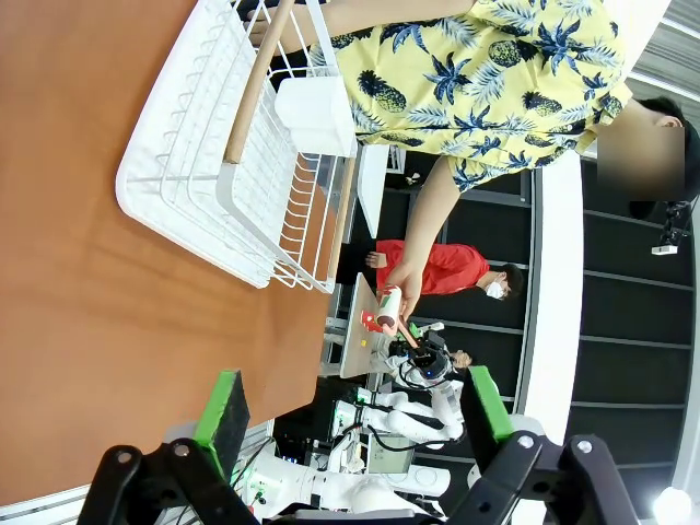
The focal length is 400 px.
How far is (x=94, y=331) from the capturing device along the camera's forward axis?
326 millimetres

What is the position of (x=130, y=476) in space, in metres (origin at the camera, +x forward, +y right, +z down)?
(0.086, -0.060, 0.057)

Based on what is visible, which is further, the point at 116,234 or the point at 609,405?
the point at 609,405

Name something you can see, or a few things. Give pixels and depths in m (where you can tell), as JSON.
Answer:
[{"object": "table", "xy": [89, 284], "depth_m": 0.316}, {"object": "lint roller", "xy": [385, 311]}]

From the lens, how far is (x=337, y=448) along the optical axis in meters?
2.182

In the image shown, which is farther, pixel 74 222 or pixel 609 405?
pixel 609 405

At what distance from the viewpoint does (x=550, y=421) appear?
10.453ft

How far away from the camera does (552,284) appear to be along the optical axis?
3448 mm

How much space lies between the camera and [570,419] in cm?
317.4

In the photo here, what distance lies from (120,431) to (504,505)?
42.3cm

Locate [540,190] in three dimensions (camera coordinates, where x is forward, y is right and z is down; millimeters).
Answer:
(3683, 1952, -792)

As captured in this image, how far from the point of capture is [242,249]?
0.632m

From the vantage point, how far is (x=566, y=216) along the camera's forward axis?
3.551m

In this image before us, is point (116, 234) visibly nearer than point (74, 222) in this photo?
No

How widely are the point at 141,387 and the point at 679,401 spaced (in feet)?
15.195

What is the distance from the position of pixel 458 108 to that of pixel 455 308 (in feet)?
10.008

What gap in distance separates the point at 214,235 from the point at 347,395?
6.079 feet

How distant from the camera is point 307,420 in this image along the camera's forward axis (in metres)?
2.120
